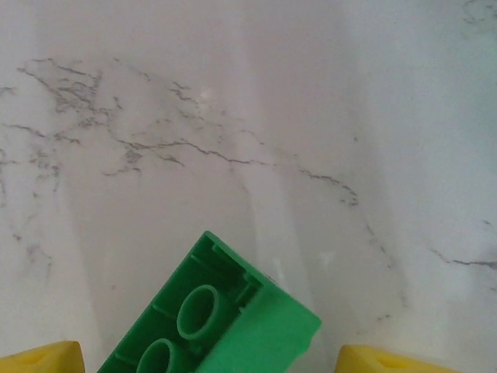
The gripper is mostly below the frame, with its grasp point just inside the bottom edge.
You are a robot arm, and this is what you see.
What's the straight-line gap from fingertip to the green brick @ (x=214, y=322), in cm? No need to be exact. Around 2 centimetres to the green brick @ (x=214, y=322).
